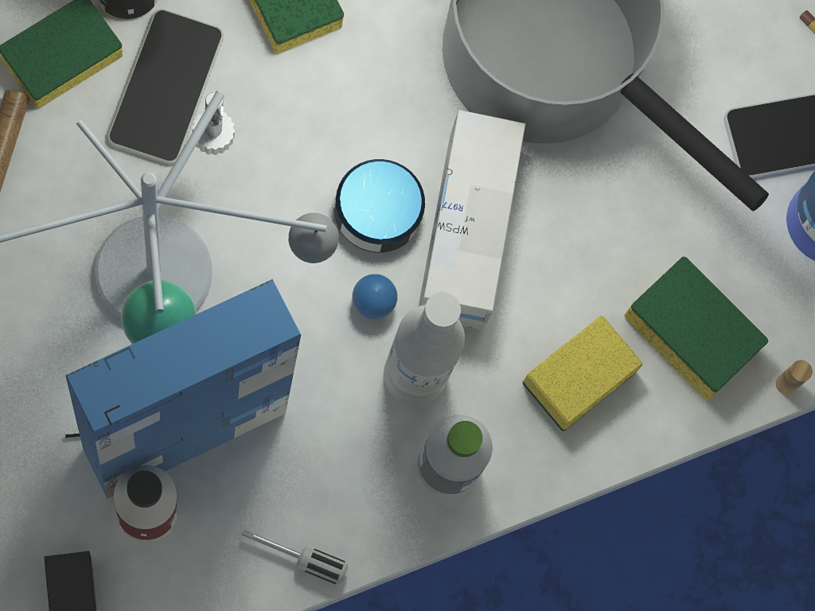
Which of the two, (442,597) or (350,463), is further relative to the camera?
(442,597)

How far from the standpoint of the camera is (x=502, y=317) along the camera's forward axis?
6.676ft

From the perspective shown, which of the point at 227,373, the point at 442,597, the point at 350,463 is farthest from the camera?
the point at 442,597

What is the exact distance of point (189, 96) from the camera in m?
2.055

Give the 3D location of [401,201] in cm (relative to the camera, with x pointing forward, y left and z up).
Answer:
(201.9, 0.6, 9.8)

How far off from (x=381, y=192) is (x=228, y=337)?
362 mm

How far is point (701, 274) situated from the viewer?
79.73 inches

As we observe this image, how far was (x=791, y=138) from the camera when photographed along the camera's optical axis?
6.905 feet

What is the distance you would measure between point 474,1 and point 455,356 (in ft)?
1.392

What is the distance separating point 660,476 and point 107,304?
106.4cm

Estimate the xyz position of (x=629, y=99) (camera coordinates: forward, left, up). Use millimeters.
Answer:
(1992, -207, 192)

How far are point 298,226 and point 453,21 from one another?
327mm

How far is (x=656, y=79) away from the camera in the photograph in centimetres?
211.6

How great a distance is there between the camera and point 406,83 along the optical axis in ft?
6.853

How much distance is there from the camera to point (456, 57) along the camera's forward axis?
2.028 m

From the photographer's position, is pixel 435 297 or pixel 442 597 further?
pixel 442 597

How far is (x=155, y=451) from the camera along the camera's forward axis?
1.858 m
